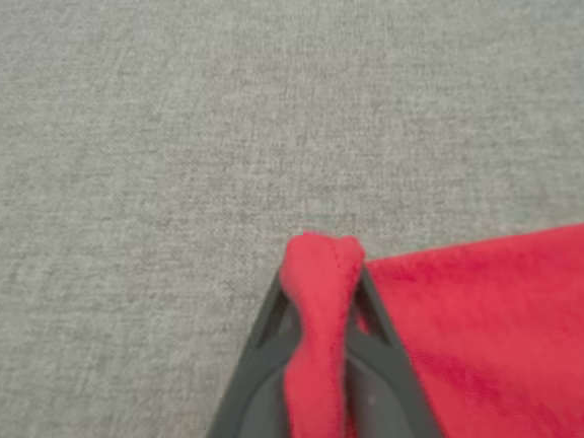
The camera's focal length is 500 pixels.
Depth reading at the spot at pixel <339, 238>?
A. 108 mm
B. 160 mm
A. 108 mm
At what distance from the camera does the spot at pixel <212, 395> appear?
A. 93 mm
B. 39 mm
C. 61 mm
A. 93 mm
What's the depth to the spot at pixel <340, 415>?
A. 72 mm
B. 116 mm
A. 72 mm
Give me the direct distance from the spot at pixel <302, 309> to the spot at pixel <339, 238>.
A. 28 mm
B. 44 mm
A. 28 mm
How much more distant from the viewpoint is the spot at pixel <390, 45> than the spot at pixel <19, 391>?
A. 79 mm
B. 139 mm
C. 246 mm
D. 45 mm
D. 45 mm
What distance separates the spot at pixel <302, 309> from the camera?
A. 84 mm
B. 33 mm
C. 53 mm
A. 84 mm
